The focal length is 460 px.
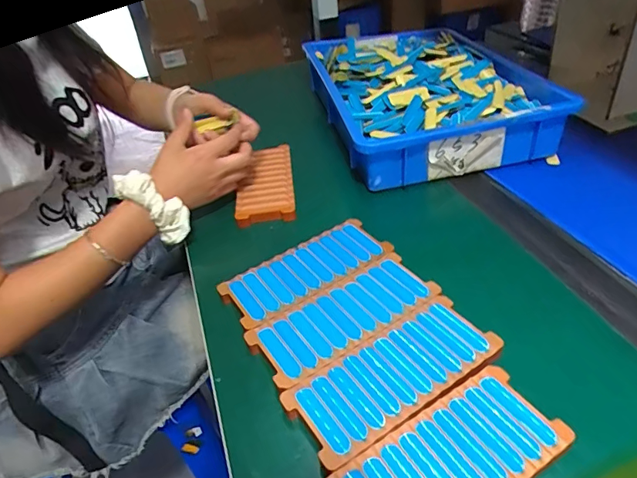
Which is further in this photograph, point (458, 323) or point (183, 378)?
point (183, 378)

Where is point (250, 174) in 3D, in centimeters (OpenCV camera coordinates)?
(-8.6, -8.1, 57.8)

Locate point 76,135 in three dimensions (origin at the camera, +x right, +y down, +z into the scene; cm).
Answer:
(-28.3, -12.2, 54.0)

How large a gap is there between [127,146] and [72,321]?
4.329 feet

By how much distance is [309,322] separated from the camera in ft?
1.39

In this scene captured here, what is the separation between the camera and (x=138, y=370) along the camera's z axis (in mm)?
619

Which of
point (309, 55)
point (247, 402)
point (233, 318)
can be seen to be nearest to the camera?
point (247, 402)

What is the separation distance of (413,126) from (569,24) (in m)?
0.33

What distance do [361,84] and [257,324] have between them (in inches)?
18.31

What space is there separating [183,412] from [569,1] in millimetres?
859

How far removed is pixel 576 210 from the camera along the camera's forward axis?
1.855 ft

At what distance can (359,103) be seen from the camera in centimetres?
68.6

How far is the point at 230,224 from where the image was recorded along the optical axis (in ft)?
2.33

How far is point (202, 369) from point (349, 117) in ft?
1.38

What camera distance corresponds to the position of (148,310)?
634mm

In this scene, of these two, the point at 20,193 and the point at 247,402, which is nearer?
the point at 247,402

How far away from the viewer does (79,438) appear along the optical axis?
2.051 ft

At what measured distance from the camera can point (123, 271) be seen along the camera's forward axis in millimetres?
662

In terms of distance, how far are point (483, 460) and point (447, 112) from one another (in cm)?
44.9

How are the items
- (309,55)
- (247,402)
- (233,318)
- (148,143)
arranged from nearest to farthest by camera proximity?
(247,402)
(233,318)
(309,55)
(148,143)

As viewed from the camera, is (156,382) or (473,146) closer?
(473,146)

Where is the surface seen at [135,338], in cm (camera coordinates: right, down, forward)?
(-24.5, 13.3, 61.6)

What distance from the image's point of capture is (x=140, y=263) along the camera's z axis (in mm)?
688
